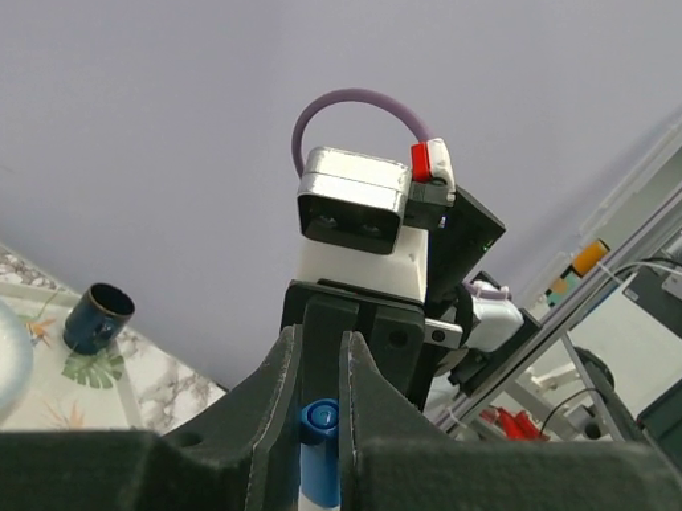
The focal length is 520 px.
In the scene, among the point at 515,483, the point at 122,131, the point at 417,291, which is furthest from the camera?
the point at 122,131

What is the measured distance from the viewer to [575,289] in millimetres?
771

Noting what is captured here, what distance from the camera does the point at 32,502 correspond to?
1.24 inches

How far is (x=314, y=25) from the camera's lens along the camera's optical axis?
714mm

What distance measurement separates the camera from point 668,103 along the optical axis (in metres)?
0.78

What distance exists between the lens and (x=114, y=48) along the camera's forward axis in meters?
0.72

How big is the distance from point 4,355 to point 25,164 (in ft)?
1.12

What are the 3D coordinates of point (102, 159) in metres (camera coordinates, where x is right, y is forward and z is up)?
(-0.347, 0.763, 0.140)

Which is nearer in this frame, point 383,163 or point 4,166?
point 383,163

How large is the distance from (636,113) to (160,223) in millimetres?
739

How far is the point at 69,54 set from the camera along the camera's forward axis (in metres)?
0.72

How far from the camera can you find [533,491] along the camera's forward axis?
3.1 centimetres

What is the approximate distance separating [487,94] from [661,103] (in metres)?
0.27

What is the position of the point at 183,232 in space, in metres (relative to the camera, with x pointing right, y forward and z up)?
(-0.240, 0.796, 0.035)

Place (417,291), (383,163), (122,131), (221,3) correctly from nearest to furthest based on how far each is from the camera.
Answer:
(383,163), (417,291), (221,3), (122,131)

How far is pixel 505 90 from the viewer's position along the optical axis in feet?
2.48

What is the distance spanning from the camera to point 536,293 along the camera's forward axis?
2.872 feet

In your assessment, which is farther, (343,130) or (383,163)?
(343,130)

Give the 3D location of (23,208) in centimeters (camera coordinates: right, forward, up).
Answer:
(-47.8, 78.4, 7.1)

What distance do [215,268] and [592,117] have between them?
61.9 centimetres

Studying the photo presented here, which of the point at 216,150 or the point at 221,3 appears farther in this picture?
the point at 216,150

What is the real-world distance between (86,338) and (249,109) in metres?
0.38

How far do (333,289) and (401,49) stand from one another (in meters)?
0.59
